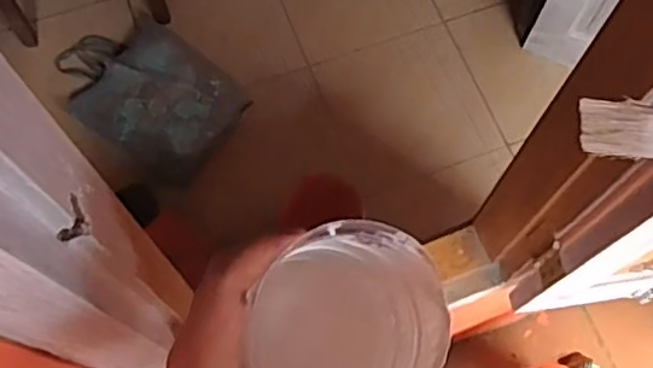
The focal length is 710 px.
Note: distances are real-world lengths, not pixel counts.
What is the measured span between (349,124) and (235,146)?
0.29 metres

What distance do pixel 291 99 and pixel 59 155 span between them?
1.49 meters

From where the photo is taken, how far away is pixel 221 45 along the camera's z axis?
1865 millimetres

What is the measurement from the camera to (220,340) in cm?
30.0

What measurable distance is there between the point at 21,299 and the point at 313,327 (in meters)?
0.14

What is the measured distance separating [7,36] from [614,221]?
1669mm

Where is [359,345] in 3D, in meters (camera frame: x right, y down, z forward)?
(0.017, 0.085, 0.375)

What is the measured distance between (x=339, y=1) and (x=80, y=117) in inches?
30.08

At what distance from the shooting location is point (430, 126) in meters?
1.80

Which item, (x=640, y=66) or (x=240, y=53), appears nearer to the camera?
(x=640, y=66)

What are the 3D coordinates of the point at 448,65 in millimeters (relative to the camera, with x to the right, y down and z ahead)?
(326, -317, 1885)

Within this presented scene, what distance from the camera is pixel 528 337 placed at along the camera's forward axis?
1.65 metres

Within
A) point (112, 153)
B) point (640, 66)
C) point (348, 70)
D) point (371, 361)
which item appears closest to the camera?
point (371, 361)

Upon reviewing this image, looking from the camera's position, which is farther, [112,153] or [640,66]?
[112,153]

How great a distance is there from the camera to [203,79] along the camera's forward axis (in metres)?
1.78

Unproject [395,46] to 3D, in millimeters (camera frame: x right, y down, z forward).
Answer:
(187, -375, 1918)

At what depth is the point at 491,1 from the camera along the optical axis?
75.77 inches

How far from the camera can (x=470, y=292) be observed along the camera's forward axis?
38.25 inches

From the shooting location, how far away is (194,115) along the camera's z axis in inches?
69.43

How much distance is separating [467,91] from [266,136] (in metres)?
0.54

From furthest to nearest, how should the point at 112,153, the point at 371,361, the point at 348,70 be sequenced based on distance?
1. the point at 348,70
2. the point at 112,153
3. the point at 371,361

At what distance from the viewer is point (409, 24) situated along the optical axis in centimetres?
193.4
